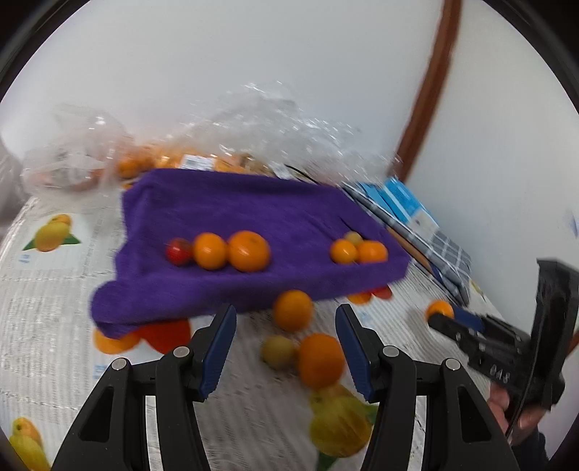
The real-world distance between the small greenish fruit at (277, 351) and the small red fruit at (177, 250) is approximately 0.116 m.
The estimated depth of the point at (282, 224) from the camera is 0.307 m.
Measured in 3D, the distance from the point at (106, 289) to the point at (366, 310) is 0.247 m.
The small greenish fruit at (277, 351) has a depth from the camera of 0.146 m.
The camera is separated from the small red fruit at (177, 250) by 0.175 m.
